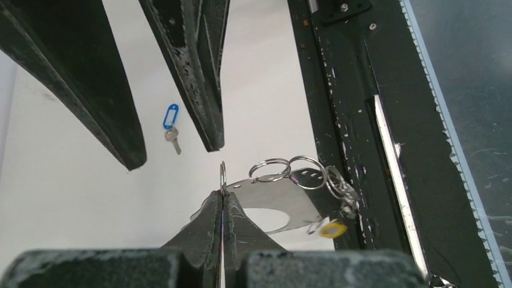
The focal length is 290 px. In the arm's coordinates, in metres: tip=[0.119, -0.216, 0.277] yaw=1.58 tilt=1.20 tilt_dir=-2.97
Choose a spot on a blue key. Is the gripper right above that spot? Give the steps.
Blue key: at (170, 120)
Going straight down, the gripper lands at: (303, 228)
Error right in the image ≈ -0.217 m
Error up in the image ≈ 0.197 m
Image right, in the arm's axes = (cos(yaw), sin(yaw)) = (cos(1.58), sin(1.58)) = (-0.009, 1.000)
Image up, in the arm's axes = (-sin(yaw), cos(yaw)) = (-1.000, -0.009)
Move = error right × image right + error up × image up = -0.217 × (-0.009, 1.000) + 0.197 × (-1.000, -0.009) = (-0.195, -0.219) m
Target = tip + move = (0.119, -0.216) + (-0.195, -0.219) = (-0.076, -0.435) m
Distance to move = √((-0.195)² + (-0.219)²) = 0.293 m
Lined up (within 0.02 m)? 0.293 ≥ 0.02, so no
